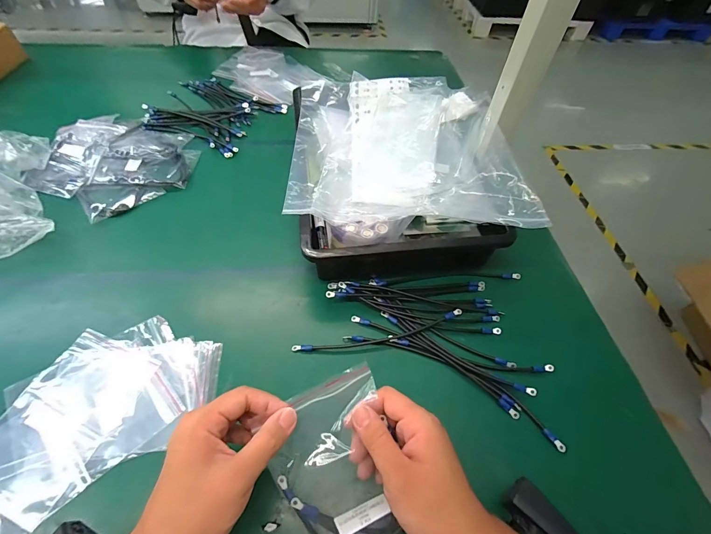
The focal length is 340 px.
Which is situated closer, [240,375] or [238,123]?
[240,375]

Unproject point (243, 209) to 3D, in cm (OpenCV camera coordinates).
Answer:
(-20.3, -10.3, 61.6)

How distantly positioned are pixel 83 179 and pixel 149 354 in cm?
38.0

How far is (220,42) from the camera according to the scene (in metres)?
0.981

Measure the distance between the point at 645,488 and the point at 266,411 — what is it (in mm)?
452

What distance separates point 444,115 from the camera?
55.6cm

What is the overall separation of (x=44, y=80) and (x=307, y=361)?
1.005 metres

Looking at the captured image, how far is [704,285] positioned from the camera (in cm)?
118.3

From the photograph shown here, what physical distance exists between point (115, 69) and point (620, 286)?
1.967 meters

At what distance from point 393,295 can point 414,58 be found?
775mm

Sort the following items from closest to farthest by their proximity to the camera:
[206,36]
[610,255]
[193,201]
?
[193,201] → [206,36] → [610,255]

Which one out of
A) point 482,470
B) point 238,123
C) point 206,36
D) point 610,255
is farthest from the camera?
point 610,255

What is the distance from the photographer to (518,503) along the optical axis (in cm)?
29.8

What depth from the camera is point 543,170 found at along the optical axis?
2059mm

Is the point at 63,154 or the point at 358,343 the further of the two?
the point at 63,154

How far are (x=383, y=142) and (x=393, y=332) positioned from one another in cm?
30.4

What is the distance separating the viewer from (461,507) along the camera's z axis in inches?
10.29

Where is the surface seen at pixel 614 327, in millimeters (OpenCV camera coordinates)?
(1093, 255, 1441)

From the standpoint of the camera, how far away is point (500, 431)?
1.269 ft

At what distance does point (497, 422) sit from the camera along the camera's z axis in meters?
0.391

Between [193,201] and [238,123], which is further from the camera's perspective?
[238,123]

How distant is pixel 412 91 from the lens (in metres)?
0.644

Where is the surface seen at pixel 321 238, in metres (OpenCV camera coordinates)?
(-0.051, -0.042, 0.510)
